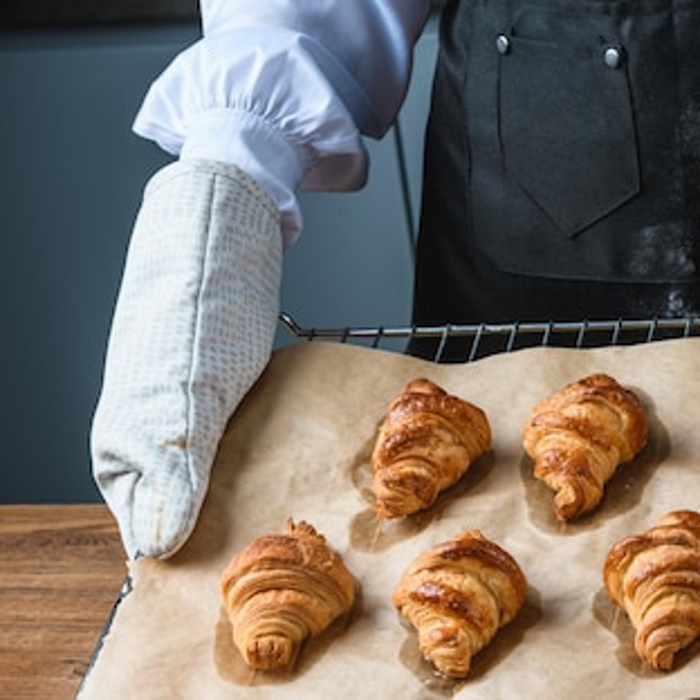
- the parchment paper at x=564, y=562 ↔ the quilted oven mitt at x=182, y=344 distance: 0.8 feet
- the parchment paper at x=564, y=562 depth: 4.9 feet
